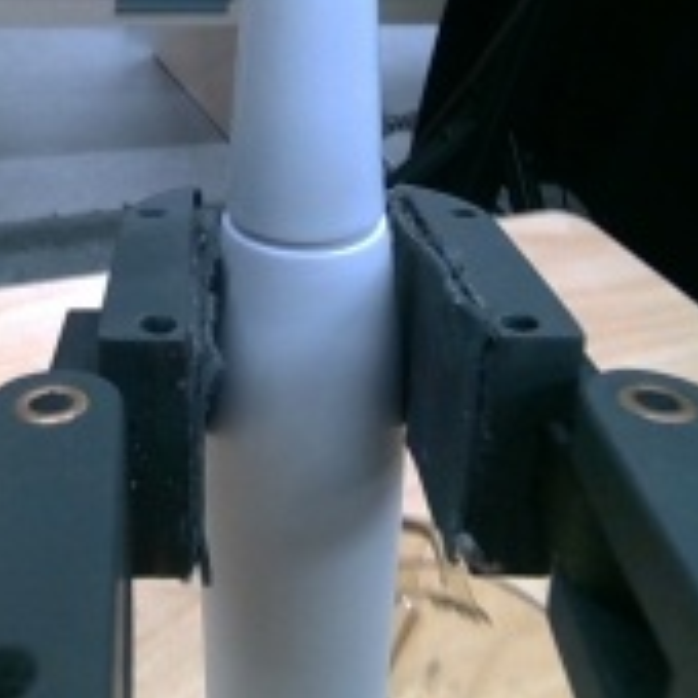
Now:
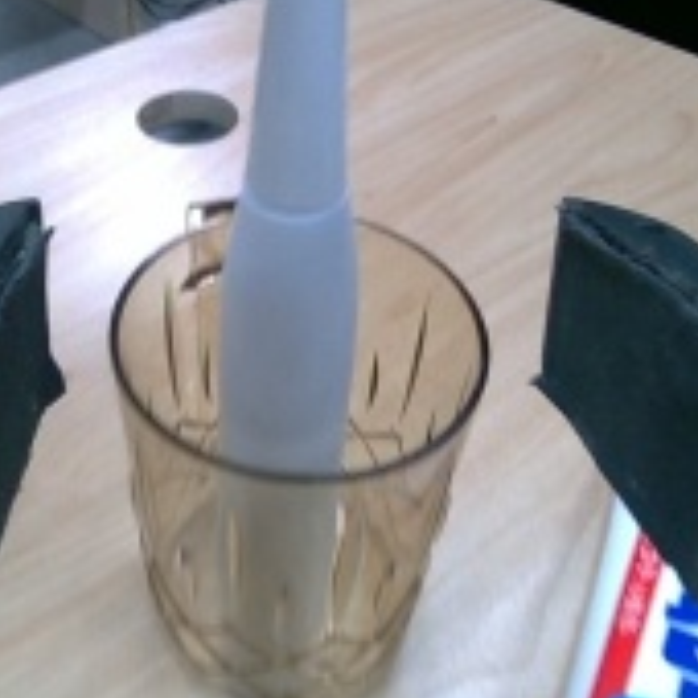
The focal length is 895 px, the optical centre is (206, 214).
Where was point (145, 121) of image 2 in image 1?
hidden
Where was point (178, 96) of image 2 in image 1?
hidden
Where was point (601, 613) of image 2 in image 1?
out of view
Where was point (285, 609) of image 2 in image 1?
out of view
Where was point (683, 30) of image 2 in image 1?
out of view
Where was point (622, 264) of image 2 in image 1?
on the gripper
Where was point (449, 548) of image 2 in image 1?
out of view
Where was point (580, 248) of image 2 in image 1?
on the gripper
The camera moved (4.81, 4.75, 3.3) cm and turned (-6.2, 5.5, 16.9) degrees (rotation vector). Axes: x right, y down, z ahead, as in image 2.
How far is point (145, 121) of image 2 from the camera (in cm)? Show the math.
Match in image 1: hidden, so can't triangulate
Depth ≈ 43.1 cm
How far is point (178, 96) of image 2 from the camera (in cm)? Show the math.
Match in image 1: hidden, so can't triangulate
Depth ≈ 44.9 cm
